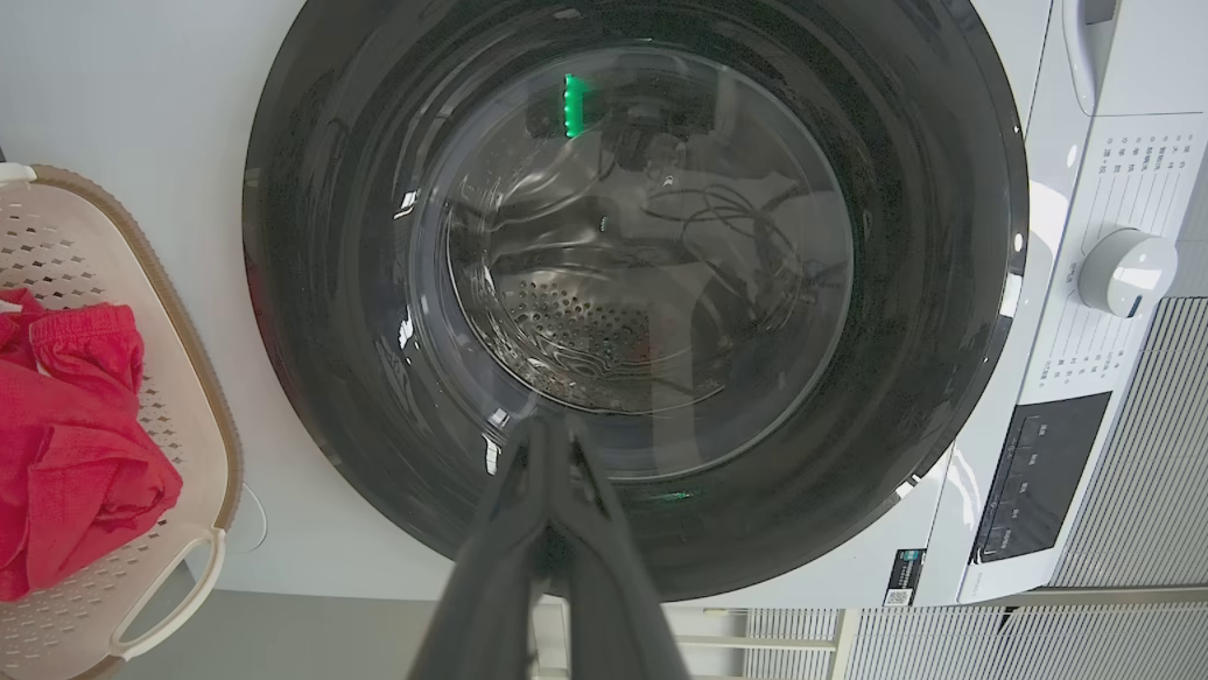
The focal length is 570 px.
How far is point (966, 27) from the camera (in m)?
0.255
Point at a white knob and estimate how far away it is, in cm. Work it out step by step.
Position in the image: (1128, 272)
Opposite edges: (1086, 259), (1169, 286)
Span in pixels = sqrt((1169 - 1086)**2 + (286 - 259)**2) = 87 px
Physical span ~ 5.0 cm
Distance from the camera = focal length * physical span / span in pixels = 570 * 5.0 / 87 = 32.8 cm
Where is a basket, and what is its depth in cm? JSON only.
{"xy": [2, 225], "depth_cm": 32.5}
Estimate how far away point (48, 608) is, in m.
0.344
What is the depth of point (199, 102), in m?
0.331
